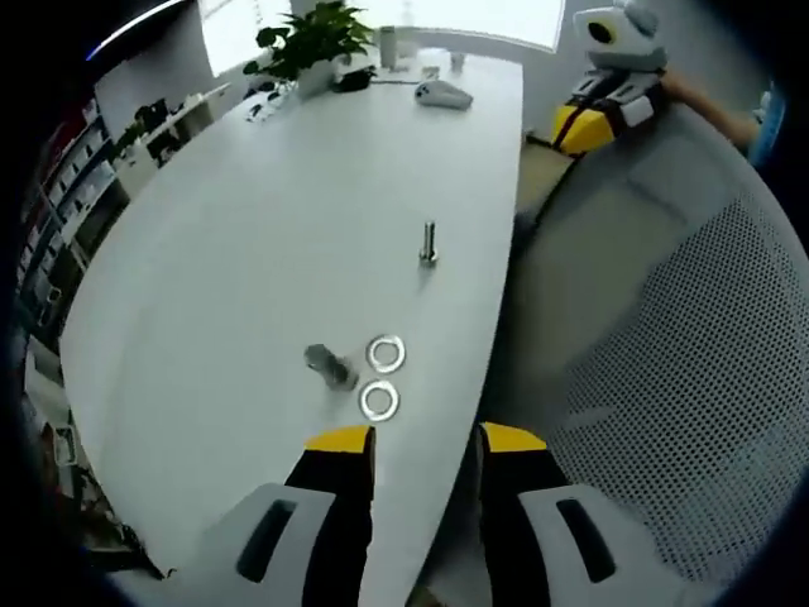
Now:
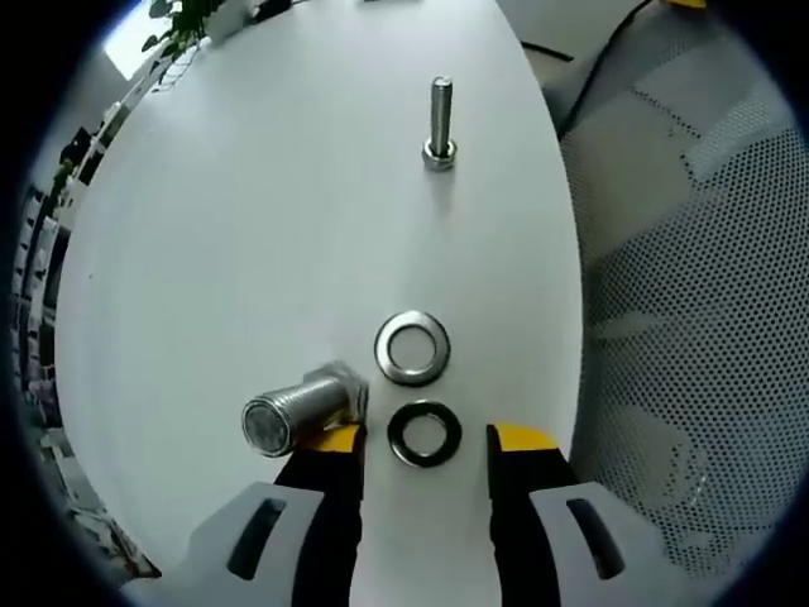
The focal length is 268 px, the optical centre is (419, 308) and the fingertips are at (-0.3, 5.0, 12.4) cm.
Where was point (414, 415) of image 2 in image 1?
[376, 389]
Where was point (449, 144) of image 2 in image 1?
[434, 253]
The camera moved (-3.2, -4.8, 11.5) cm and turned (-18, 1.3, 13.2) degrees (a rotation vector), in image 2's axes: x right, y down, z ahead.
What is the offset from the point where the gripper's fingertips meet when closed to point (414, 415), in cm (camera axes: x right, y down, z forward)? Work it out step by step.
Match in image 1: (376, 389)
Lens distortion: small
Without the rotation = (376, 389) rotated by (18, -1.3, -13.2) degrees = (381, 311)
Disparity in y = 311 − 415 = -104 px
Pixels from centre = 311 − 308 = 3 px
Depth = (focal length × move down − pixels from centre × move ahead) / disparity = (268 × (-4.8) − 3 × 11.5) / (-104) = (-1286.4 − 34.5) / (-104) = -1320.9 / (-104) = 12.7 cm
Right of the camera ≈ -0.3 cm
Down from the camera ≈ 5.4 cm
From the fingertips = (right, down, depth) − fingertips = (-0.3, 5.4, 12.7) − (-0.3, 5.0, 12.4) = (0.0, 0.4, 0.3) cm
Between the fingers? yes
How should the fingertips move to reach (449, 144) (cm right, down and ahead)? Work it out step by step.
Match in image 1: (434, 253)
Lens distortion: too large to triangulate
Estimated depth ≈ 13.3 cm
Right of the camera ≈ 1.7 cm
Down from the camera ≈ -9.4 cm
From the fingertips = (right, down, depth) − fingertips = (1.7, -9.4, 13.3) − (-0.3, 5.0, 12.4) = (2.0, -14.4, 0.9) cm
Between the fingers? no
